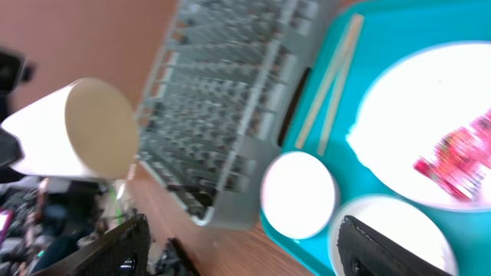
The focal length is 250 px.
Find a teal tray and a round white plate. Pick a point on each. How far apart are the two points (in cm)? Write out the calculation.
Teal tray: pixel (408, 26), depth ~ 34.9 cm
Round white plate: pixel (299, 191), depth ~ 36.7 cm
Gap in the image plane ~ 28.1 cm
Depth gap = 36.7 - 34.9 = 1.8 cm
Straight-line distance = sqrt(gap in the image plane**2 + depth gap**2) = sqrt(28.1**2 + 1.8**2) = 28.2 cm
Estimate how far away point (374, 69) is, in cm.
36.8
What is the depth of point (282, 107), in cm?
42.4
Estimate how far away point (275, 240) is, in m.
0.394
